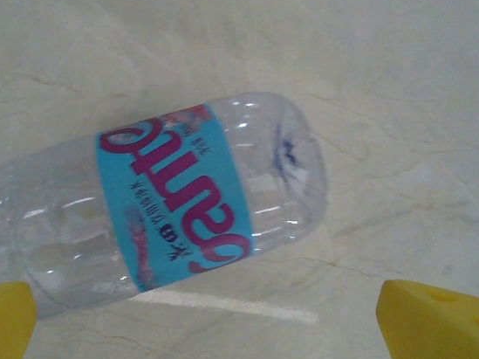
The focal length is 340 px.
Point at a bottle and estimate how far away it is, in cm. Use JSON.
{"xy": [88, 220], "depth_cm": 11.8}
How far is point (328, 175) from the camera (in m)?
0.21
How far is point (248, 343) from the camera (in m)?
0.21
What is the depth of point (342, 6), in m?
0.20
